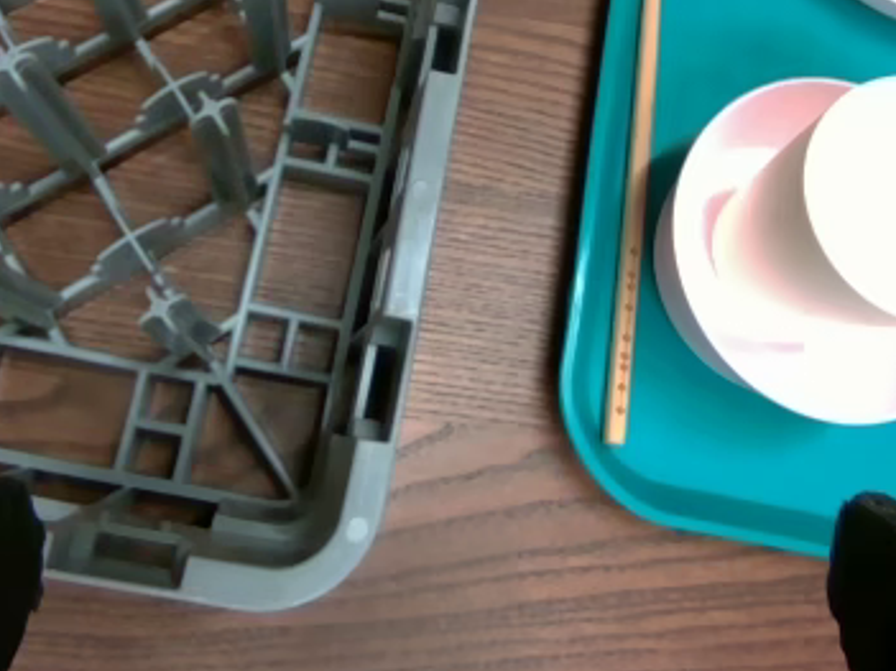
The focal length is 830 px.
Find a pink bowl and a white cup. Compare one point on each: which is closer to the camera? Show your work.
Pink bowl: at (858, 373), depth ≈ 28.4 cm
White cup: at (881, 228), depth ≈ 23.8 cm
Comparison: 23.8 < 28.4
Closer: white cup
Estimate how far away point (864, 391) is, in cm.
28.0
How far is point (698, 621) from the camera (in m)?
0.29
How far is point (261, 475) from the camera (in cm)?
27.1
